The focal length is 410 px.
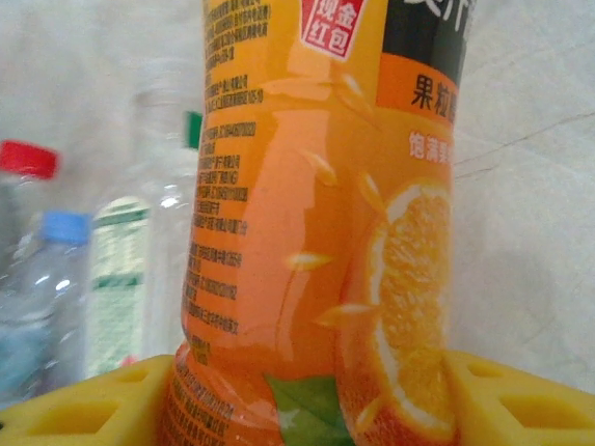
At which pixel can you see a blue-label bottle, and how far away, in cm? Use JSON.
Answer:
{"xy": [64, 226], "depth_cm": 20.7}

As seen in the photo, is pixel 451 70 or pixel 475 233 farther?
pixel 475 233

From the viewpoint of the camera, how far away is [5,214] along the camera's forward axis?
0.294 meters

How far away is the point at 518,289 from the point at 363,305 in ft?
0.386

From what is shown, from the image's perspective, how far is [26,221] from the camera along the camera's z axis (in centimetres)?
29.7

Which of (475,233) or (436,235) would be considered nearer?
(436,235)

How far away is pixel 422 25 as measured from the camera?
6.6cm

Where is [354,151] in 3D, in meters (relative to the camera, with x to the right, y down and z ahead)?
(0.009, -0.011, 0.063)

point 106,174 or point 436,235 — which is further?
point 106,174

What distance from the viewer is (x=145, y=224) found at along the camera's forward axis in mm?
162

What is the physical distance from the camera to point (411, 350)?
6.6 centimetres

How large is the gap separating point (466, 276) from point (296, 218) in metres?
0.122

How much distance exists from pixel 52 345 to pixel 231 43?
23.0 cm

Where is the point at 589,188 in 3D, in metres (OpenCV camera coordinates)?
(0.107, -0.013, 0.147)

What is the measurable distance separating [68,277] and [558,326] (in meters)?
0.234

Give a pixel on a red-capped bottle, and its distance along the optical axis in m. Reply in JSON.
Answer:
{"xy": [25, 159], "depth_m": 0.236}

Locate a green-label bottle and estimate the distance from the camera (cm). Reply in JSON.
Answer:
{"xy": [119, 273], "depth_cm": 16.3}

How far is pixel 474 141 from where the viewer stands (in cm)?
16.7

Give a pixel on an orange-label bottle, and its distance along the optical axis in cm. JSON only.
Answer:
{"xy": [326, 232], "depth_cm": 6.3}

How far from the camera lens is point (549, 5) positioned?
16.1 cm

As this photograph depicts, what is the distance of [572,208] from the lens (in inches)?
5.86
